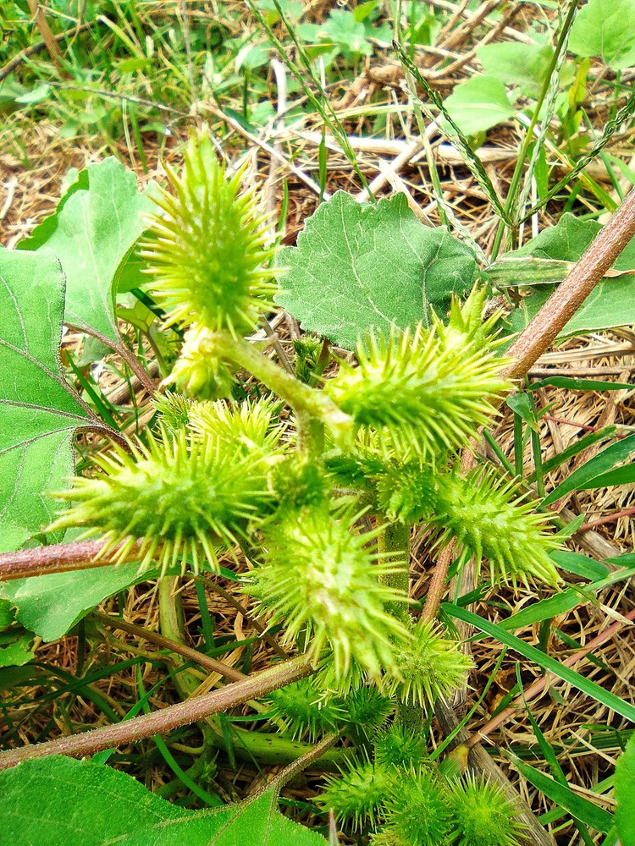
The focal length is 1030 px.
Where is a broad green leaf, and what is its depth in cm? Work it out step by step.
Location: (370, 269)
Endpoints: (284, 279), (473, 257)
Apparent size = sqrt((473 - 284)**2 + (279 - 257)**2) = 190 px
True size ~ 3.7 cm
Distance = focal length * true size / apparent size = 1030 * 3.7 / 190 = 20.1 cm
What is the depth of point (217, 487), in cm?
12.9
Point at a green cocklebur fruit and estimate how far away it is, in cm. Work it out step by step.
Location: (170, 499)
Endpoints: (60, 516), (268, 492)
Apparent size = sqrt((268 - 60)**2 + (516 - 492)**2) = 209 px
True size ~ 2.6 cm
Distance = focal length * true size / apparent size = 1030 * 2.6 / 209 = 12.8 cm
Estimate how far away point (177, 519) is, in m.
0.126
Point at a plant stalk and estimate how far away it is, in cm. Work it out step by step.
Location: (290, 391)
Endpoints: (218, 333), (351, 442)
Apparent size = sqrt((351 - 218)**2 + (442 - 333)**2) = 172 px
True size ~ 2.1 cm
Distance = focal length * true size / apparent size = 1030 * 2.1 / 172 = 12.6 cm
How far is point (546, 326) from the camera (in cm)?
17.8
